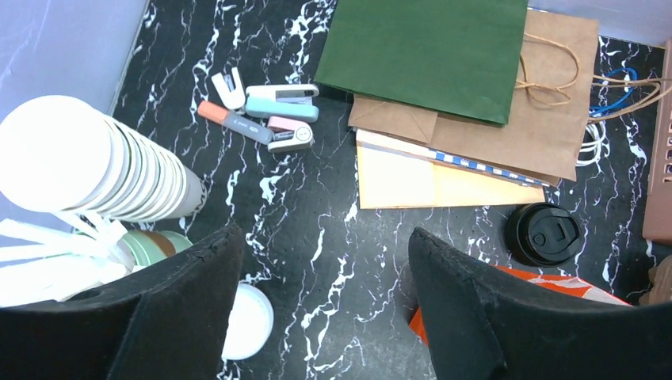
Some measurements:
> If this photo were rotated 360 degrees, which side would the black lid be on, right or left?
Right
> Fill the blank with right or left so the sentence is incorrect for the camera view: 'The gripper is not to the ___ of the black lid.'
Left
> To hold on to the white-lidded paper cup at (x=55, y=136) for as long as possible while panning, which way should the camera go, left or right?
Left
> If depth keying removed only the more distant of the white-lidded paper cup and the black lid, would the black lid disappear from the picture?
Yes
